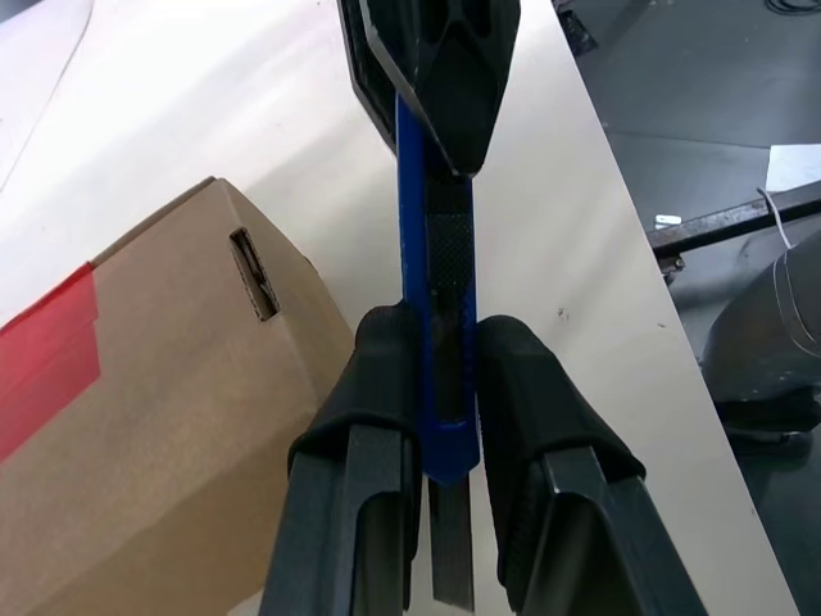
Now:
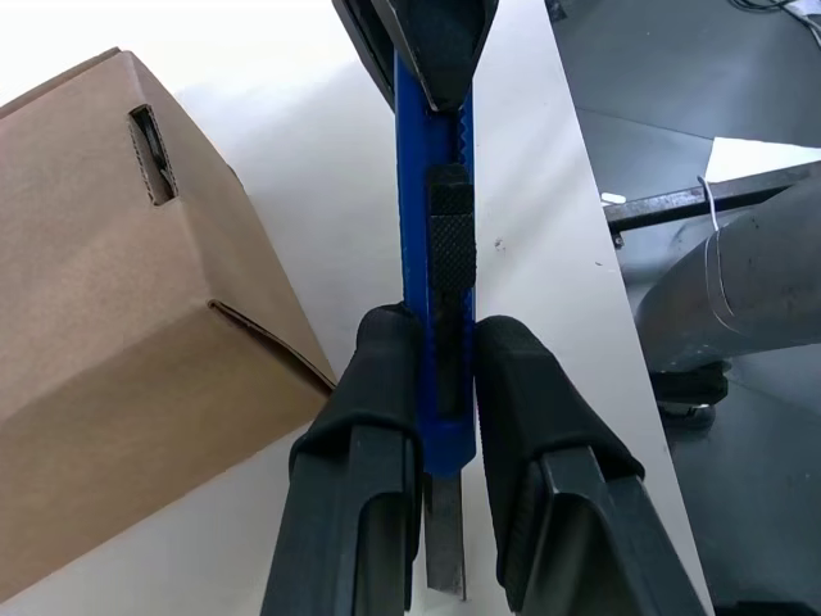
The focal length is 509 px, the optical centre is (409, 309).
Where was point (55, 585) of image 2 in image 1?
out of view
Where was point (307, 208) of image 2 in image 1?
[376, 287]
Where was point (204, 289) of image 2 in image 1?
[313, 398]
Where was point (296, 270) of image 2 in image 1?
hidden
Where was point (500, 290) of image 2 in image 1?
[566, 354]
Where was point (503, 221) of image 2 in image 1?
[562, 286]
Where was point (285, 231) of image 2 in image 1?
[358, 311]
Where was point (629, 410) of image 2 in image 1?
[707, 467]
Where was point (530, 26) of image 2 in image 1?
[567, 93]
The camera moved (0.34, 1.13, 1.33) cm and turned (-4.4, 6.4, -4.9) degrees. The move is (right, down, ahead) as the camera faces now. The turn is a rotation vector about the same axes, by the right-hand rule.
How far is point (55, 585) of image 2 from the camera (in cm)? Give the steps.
Match in image 1: out of view, so can't triangulate
Estimated depth ≈ 14.4 cm
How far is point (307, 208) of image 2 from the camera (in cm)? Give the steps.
Match in image 1: (376, 287)
Lens distortion: small
With the camera's turn undone = (376, 287) rotated by (4.4, -6.4, 4.9) degrees = (322, 242)
Parallax in y = 242 - 208 = 34 px
Pixels from centre = 242 - 309 = -67 px
Depth = (focal length · move down - pixels from centre · move ahead) / parallax = (509 · 1.13 - (-67) · 1.33) / 34 = (575.17 - (-89.11)) / 34 = 664.28 / 34 = 19.5 cm
